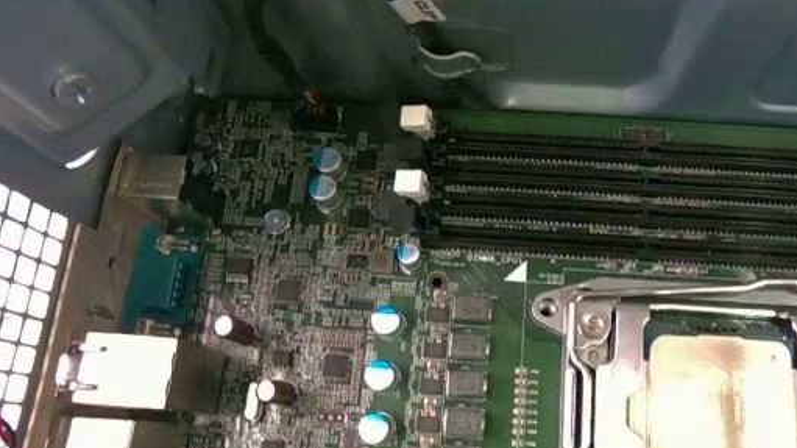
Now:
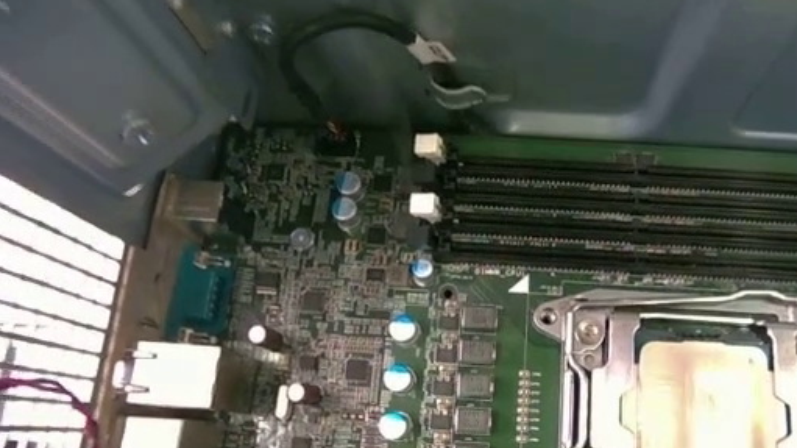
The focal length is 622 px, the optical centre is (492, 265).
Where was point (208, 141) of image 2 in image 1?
[168, 110]
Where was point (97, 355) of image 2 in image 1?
[34, 347]
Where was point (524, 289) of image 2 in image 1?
[522, 277]
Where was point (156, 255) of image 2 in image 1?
[110, 236]
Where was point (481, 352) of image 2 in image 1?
[473, 346]
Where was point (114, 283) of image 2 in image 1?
[55, 266]
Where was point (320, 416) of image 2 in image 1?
[294, 417]
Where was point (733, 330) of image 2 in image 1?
[753, 323]
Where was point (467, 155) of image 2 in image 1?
[459, 130]
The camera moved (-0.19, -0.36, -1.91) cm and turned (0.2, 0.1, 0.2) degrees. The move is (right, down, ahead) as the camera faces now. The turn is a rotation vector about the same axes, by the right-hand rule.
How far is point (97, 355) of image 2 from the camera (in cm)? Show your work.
Same point in image 1: (34, 347)
Lens distortion: too large to triangulate
Estimated depth ≈ 15.5 cm
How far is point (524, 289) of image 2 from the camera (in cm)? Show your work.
Same point in image 1: (522, 277)
Lens distortion: small
With the camera's turn undone = (522, 277) rotated by (-0.2, -0.1, -0.2) degrees = (521, 279)
Parallax in y = 279 - 289 = -10 px
Pixels from centre = 279 - 265 = 14 px
Depth = (focal length × move down - pixels from centre × move ahead) / parallax = (622 × (-0.36) - 14 × (-1.91)) / (-10) = (-223.92 - (-26.74)) / (-10) = -197.18 / (-10) = 19.7 cm
